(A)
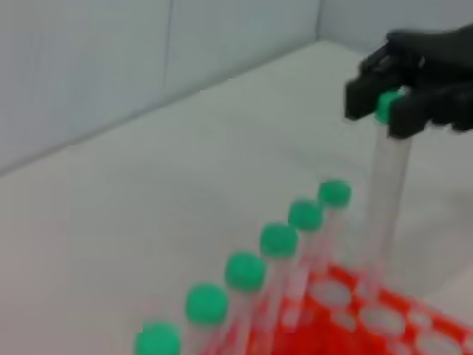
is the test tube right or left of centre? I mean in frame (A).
Right

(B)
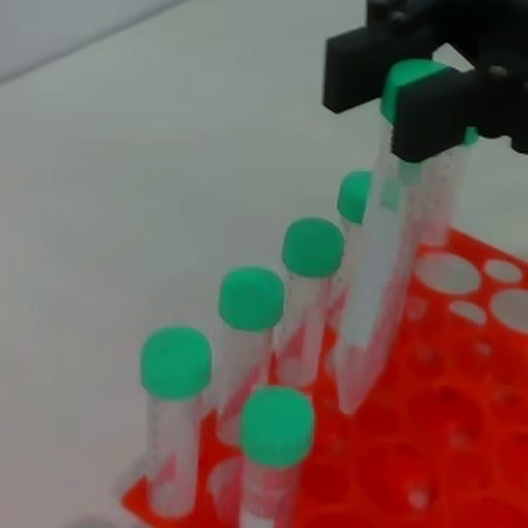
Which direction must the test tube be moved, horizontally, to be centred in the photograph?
Right

